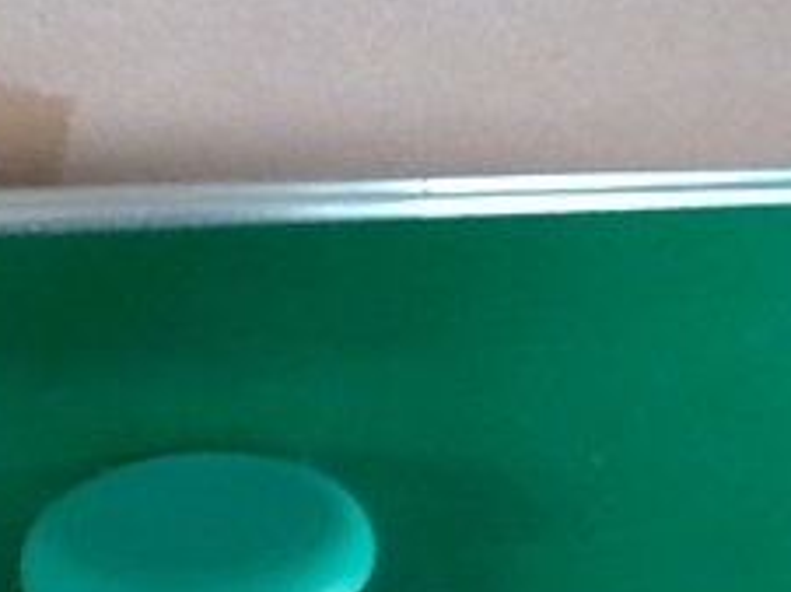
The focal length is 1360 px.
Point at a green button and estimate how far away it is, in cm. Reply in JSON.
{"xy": [190, 555], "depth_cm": 14.7}
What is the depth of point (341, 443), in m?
0.166
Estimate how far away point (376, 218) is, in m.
0.159
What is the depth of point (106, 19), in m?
0.215
